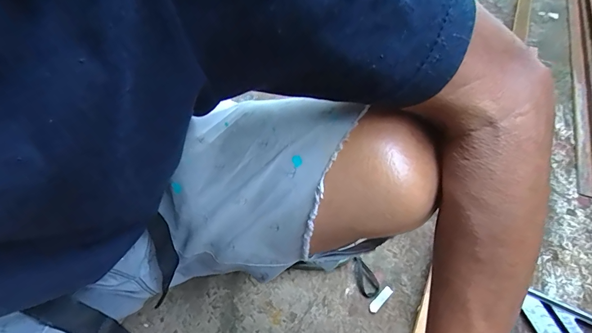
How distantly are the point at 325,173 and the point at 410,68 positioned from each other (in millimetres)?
81

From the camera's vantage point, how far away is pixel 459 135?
203mm

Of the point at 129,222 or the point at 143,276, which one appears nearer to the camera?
the point at 129,222

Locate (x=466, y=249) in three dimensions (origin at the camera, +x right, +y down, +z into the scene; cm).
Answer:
(10.4, 5.0, 21.3)

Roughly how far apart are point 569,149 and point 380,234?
678mm

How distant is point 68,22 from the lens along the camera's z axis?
0.142 m

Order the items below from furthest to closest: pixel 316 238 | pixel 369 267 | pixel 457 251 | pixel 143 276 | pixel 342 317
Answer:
pixel 369 267 > pixel 342 317 > pixel 143 276 > pixel 316 238 > pixel 457 251

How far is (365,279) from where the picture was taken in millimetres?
546

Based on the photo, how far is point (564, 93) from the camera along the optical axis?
895 millimetres

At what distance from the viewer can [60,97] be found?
5.94 inches

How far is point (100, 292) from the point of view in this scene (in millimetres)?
358

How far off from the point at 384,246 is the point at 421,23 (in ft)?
1.553

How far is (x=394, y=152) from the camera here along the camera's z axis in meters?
0.212

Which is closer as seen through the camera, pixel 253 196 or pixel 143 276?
pixel 253 196

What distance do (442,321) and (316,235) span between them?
10.0 cm

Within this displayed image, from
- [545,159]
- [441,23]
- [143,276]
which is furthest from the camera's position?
[143,276]

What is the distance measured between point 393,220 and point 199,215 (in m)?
0.163

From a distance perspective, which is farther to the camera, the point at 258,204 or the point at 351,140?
the point at 258,204

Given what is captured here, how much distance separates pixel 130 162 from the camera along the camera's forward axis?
0.200 m

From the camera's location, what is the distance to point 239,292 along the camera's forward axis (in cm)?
55.3

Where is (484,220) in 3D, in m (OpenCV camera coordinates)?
(0.109, 0.031, 0.204)

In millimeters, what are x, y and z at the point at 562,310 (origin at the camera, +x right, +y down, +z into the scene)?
(366, 198, 483)

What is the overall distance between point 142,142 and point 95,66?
0.058m
